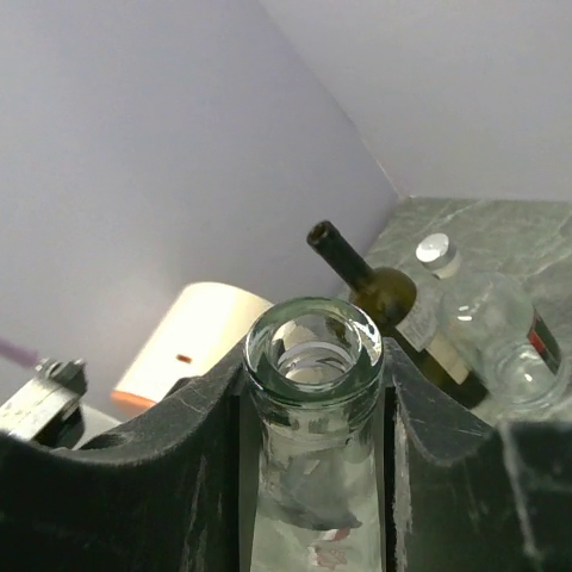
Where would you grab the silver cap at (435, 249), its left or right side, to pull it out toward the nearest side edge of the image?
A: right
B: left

A

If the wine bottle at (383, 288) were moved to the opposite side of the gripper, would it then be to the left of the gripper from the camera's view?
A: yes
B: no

A

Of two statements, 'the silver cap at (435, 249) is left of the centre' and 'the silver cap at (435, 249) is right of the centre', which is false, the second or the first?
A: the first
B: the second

A

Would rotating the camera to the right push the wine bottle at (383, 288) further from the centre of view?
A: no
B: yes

A

